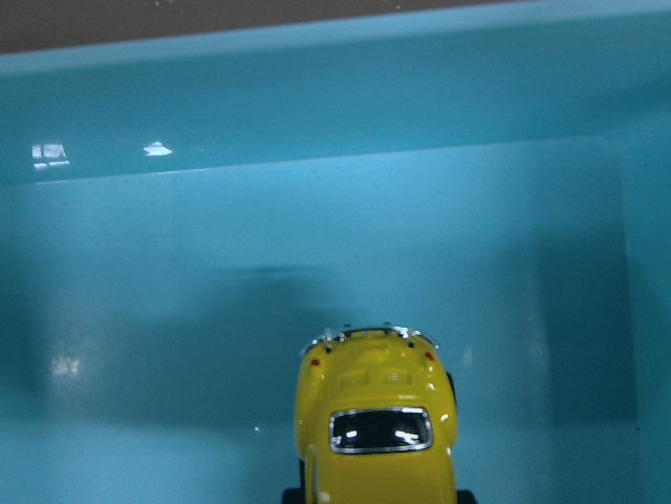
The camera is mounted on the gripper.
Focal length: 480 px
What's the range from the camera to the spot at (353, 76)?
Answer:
120 mm.
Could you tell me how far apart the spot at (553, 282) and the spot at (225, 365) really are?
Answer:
137 mm.
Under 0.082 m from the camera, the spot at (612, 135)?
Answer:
Nope.
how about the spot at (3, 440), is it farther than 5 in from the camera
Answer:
Yep.
